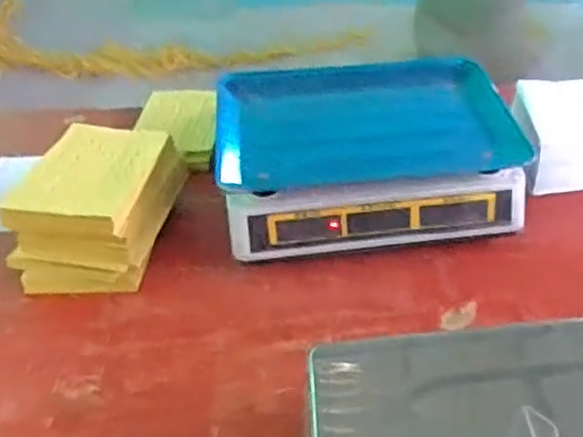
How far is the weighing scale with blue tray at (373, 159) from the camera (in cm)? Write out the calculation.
Edges: (212, 175), (532, 144)
Physical size ≈ 38.1 cm
Size in pixels = √((532 − 212)² + (175 − 144)²) = 321 px
Focal length ≈ 640 px
Distance from the camera = focal length × physical size ÷ size in pixels = 640 × 38.1 ÷ 321 = 76.0 cm
